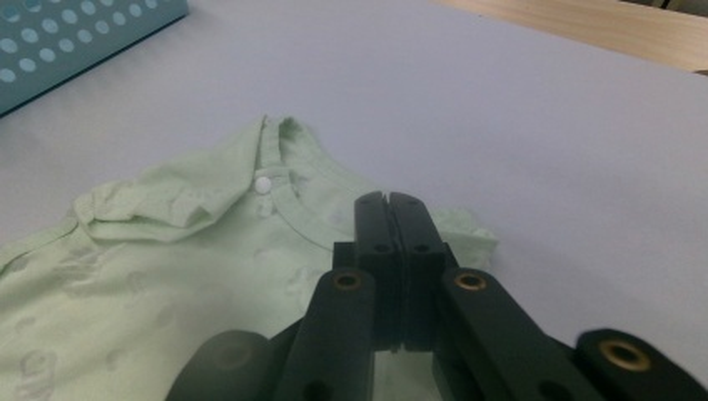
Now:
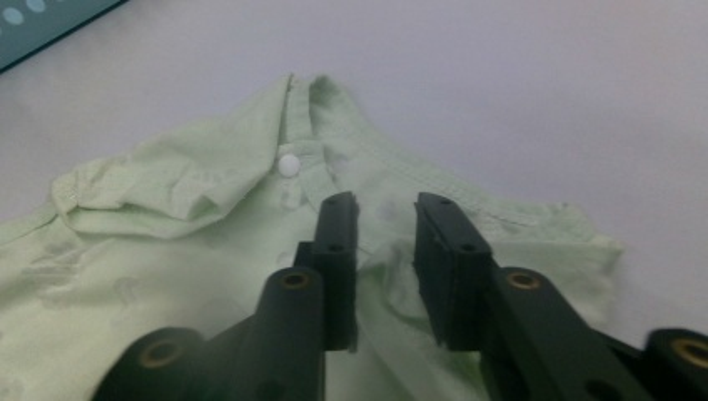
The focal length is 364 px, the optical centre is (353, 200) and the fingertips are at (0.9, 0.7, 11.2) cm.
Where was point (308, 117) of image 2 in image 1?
[277, 149]
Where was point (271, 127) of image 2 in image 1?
[249, 157]
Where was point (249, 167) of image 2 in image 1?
[232, 187]
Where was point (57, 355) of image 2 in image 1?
[82, 331]
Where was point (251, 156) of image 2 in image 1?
[234, 178]
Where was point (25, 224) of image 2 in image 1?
[51, 234]
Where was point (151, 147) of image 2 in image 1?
[153, 173]
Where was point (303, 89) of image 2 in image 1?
[274, 127]
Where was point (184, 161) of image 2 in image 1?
[181, 183]
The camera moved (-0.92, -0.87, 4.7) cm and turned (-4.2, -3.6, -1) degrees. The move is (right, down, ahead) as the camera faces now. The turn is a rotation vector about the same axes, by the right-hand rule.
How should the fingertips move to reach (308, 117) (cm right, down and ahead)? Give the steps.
In image 1: (277, 149)
Lens distortion: small
Corrected for the turn = (277, 149) rotated by (4.2, 3.6, 1) degrees = (301, 121)
Shift in x = 301 − 308 = -7 px, too small to triangulate
Depth ≈ 15.1 cm
Right of the camera = (x − centre x) × depth ÷ focal length = (308 − 353) × 15.1 ÷ 364 = -1.9 cm
Down from the camera = (y − centre y) × depth ÷ focal length = (117 − 200) × 15.1 ÷ 364 = -3.4 cm
Offset = (right, down, depth) − fingertips = (-1.9, -3.4, 15.1) − (0.9, 0.7, 11.2) = (-2.8, -4.1, 3.9) cm
Between the fingers? no
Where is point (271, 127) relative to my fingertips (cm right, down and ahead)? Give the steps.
In image 1: (249, 157)
Lens distortion: small
Corrected for the turn = (249, 157) rotated by (4.2, 3.6, 1) degrees = (273, 129)
Shift in x = 273 − 271 = 2 px, too small to triangulate
Depth ≈ 14.7 cm
Right of the camera = (x − centre x) × depth ÷ focal length = (271 − 353) × 14.7 ÷ 364 = -3.3 cm
Down from the camera = (y − centre y) × depth ÷ focal length = (127 − 200) × 14.7 ÷ 364 = -2.9 cm
Offset = (right, down, depth) − fingertips = (-3.3, -2.9, 14.7) − (0.9, 0.7, 11.2) = (-4.2, -3.6, 3.5) cm
Between the fingers? no
